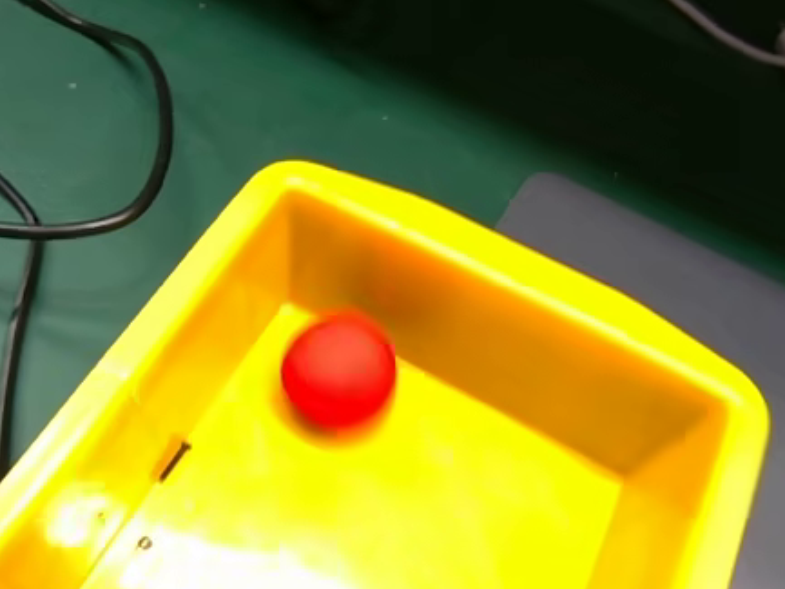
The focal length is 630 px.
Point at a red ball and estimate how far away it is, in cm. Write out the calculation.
Position in the image: (339, 368)
Edge pixels: (292, 404), (387, 340)
Size in pixels = √((387 - 292)² + (404 - 340)²) = 115 px
Real size ≈ 3.7 cm
Depth = focal length × real size / size in pixels = 630 × 3.7 / 115 = 20.3 cm
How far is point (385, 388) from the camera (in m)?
0.20
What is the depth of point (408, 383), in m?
0.22
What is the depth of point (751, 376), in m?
0.23
